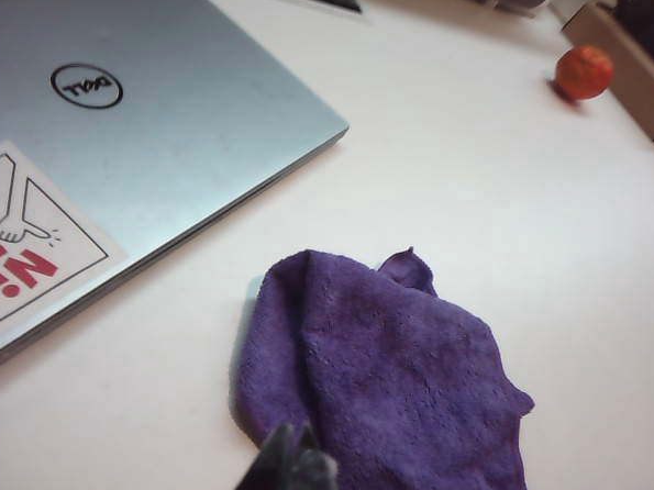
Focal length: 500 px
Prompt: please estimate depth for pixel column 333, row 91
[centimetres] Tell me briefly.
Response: Somewhere near 47.5 centimetres.

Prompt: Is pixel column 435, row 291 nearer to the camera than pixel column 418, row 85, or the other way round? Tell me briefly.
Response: Going with pixel column 435, row 291.

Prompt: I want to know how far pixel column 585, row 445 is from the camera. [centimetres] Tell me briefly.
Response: About 35.0 centimetres.

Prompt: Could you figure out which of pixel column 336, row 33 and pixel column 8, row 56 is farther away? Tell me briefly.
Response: Pixel column 336, row 33, I'd say.

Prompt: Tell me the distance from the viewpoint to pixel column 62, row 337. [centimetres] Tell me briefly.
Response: 24.3 centimetres from the camera.

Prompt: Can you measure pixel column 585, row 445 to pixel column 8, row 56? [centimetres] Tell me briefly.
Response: Somewhere around 45.3 centimetres.

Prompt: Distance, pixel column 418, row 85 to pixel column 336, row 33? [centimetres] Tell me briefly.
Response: Around 10.6 centimetres, point to point.

